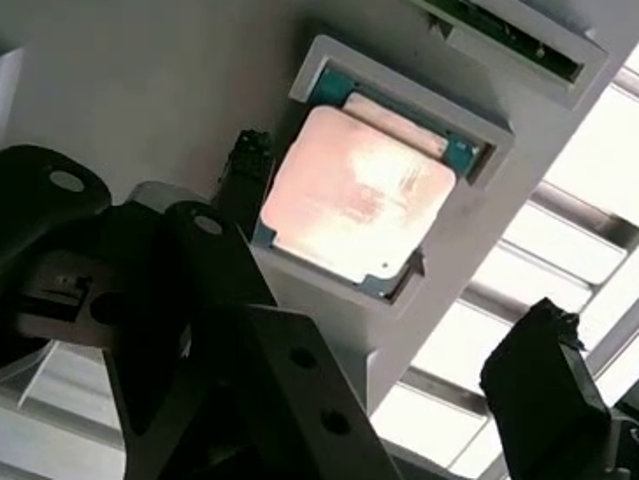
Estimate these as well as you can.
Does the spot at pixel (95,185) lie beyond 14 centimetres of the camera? No
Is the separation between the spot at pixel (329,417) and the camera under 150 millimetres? Yes
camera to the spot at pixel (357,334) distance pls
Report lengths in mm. 228
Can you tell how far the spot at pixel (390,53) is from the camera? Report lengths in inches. 7
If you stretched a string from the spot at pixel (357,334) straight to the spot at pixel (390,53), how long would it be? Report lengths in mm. 91
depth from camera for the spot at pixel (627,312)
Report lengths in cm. 23
